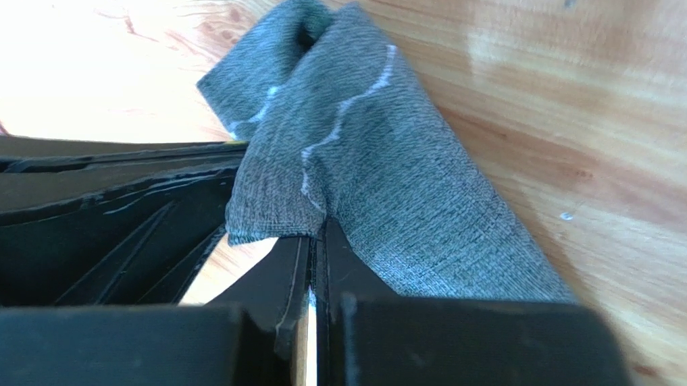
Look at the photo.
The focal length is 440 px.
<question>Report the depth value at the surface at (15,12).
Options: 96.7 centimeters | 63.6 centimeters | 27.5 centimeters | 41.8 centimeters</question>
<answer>27.5 centimeters</answer>
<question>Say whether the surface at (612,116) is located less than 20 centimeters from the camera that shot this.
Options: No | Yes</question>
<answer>Yes</answer>
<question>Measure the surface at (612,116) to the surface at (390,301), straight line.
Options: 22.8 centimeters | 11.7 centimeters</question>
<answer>11.7 centimeters</answer>
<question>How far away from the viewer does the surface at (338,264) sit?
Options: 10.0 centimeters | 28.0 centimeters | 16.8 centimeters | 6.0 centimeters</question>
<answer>10.0 centimeters</answer>
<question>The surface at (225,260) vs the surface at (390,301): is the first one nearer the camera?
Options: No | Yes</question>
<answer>No</answer>
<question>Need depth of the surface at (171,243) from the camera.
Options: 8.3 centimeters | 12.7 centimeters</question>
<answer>12.7 centimeters</answer>
